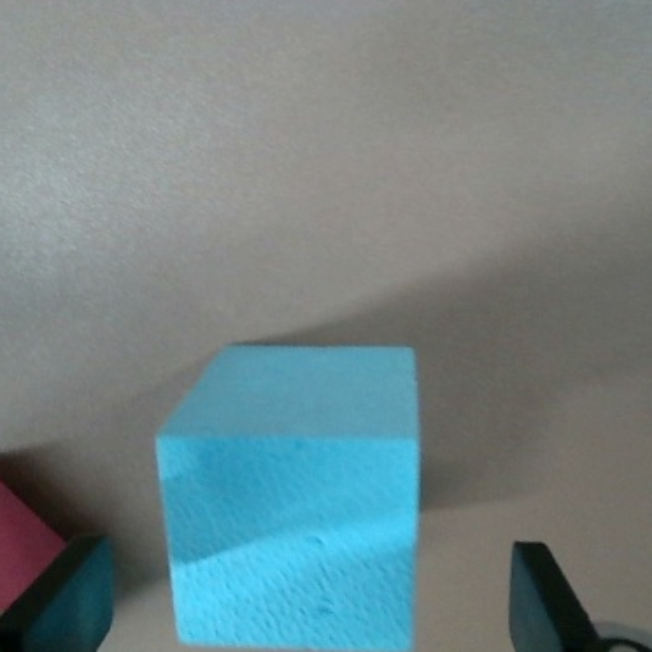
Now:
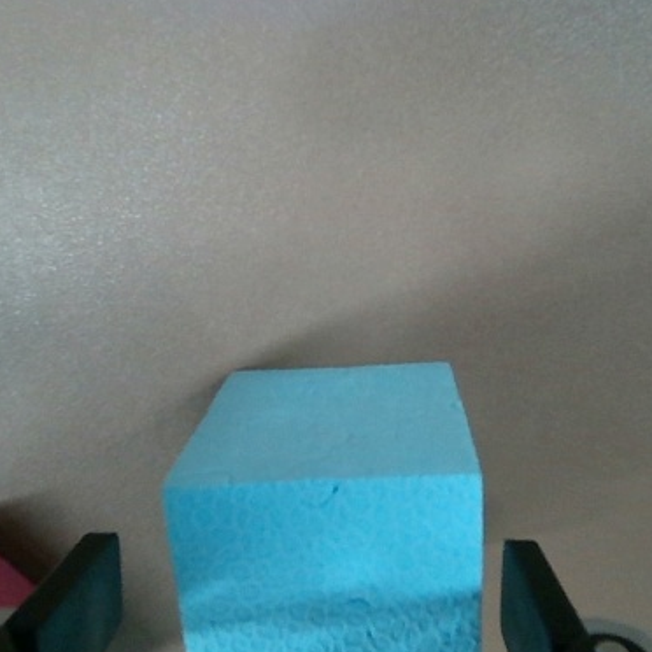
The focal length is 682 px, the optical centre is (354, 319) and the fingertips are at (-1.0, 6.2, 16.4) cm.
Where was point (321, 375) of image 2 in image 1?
[300, 353]
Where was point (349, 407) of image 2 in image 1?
[320, 380]
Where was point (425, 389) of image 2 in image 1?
[387, 369]
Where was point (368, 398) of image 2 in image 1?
[338, 374]
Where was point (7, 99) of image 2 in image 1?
[40, 100]
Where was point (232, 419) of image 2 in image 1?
[219, 385]
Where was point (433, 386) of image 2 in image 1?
[395, 367]
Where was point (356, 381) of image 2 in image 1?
[330, 358]
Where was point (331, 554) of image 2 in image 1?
[292, 499]
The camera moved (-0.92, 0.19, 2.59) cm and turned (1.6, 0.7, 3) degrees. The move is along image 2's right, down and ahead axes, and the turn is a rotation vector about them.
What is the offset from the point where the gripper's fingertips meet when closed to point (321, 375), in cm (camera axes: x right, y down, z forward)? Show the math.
Match in image 1: (300, 353)
Lens distortion: small
Corrected for the turn = (300, 353) rotated by (-1.6, -0.7, -3) degrees = (294, 375)
Shift in x = 294 - 321 = -27 px
Pixels from centre = 294 - 354 = -60 px
Depth = (focal length * move right - pixels from centre * move ahead) / shift = (682 * (-0.92) - (-60) * 2.59) / (-27) = (-627.44 - (-155.4)) / (-27) = -472.04 / (-27) = 17.5 cm
Right of the camera = (x - centre x) * depth / focal length = (321 - 354) * 17.5 / 682 = -0.8 cm
Down from the camera = (y - centre y) * depth / focal length = (375 - 319) * 17.5 / 682 = 1.4 cm
Offset = (right, down, depth) - fingertips = (-0.8, 1.4, 17.5) - (-1.0, 6.2, 16.4) = (0.2, -4.8, 1.1) cm
Between the fingers? no
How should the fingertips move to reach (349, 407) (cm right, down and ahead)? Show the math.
Match in image 1: (320, 380)
Lens distortion: small
Corrected for the turn = (320, 380) rotated by (-1.6, -0.7, -3) degrees = (315, 401)
Shift in x = 315 - 349 = -34 px
Pixels from centre = 315 - 354 = -39 px
Depth = (focal length * move right - pixels from centre * move ahead) / shift = (682 * (-0.92) - (-39) * 2.59) / (-34) = (-627.44 - (-101.01)) / (-34) = -526.43 / (-34) = 15.5 cm
Right of the camera = (x - centre x) * depth / focal length = (349 - 354) * 15.5 / 682 = -0.1 cm
Down from the camera = (y - centre y) * depth / focal length = (407 - 319) * 15.5 / 682 = 2.0 cm
Offset = (right, down, depth) - fingertips = (-0.1, 2.0, 15.5) - (-1.0, 6.2, 16.4) = (0.9, -4.2, -0.9) cm
Between the fingers? no
